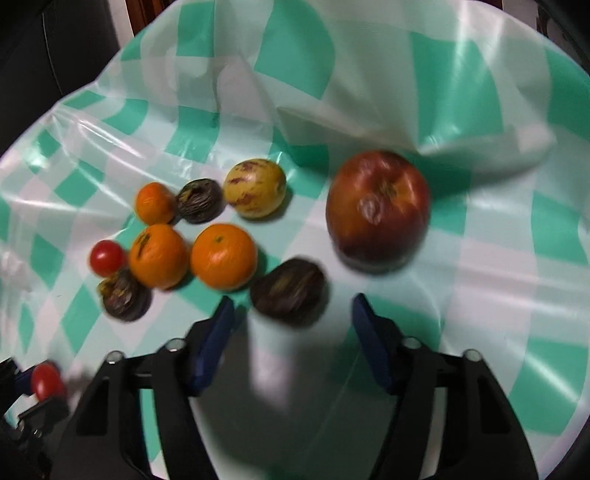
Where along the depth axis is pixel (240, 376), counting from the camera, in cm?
10.6 cm.
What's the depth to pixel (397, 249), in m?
0.107 m.
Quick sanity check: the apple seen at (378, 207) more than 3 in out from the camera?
Yes.
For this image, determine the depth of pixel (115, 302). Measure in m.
0.118 m.
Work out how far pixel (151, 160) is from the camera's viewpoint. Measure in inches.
7.5 in.
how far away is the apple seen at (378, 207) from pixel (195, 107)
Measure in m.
0.192 m.
